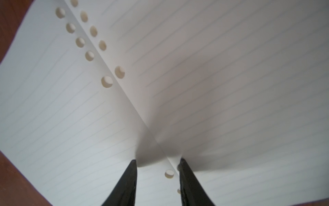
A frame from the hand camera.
Q1. Which way, and how far, should the hand shift sideways to be centered on the open notebook at pixel (231, 71)?
(1) 4 centimetres right (2) 4 centimetres left
A1. 1

Q2. I'd like to know the vertical offset, gripper frame, from my fingers' line to the open notebook at pixel (231, 71).
(1) 7 centimetres up (2) 7 centimetres down
A2. 1

